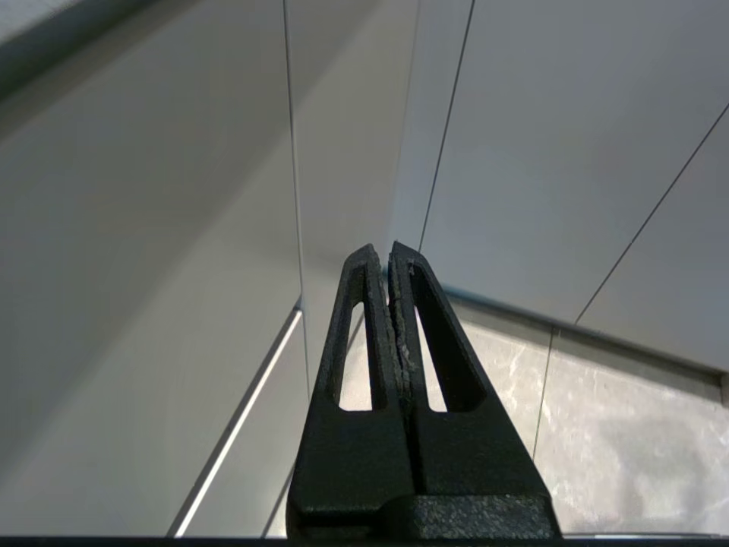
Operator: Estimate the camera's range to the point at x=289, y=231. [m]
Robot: approx. 0.411 m
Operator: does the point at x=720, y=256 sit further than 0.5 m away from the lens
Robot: yes
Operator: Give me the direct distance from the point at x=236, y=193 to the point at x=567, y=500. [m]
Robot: approx. 0.820 m
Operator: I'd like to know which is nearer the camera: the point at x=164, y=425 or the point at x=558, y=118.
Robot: the point at x=164, y=425
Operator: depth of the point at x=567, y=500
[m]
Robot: approx. 0.852 m
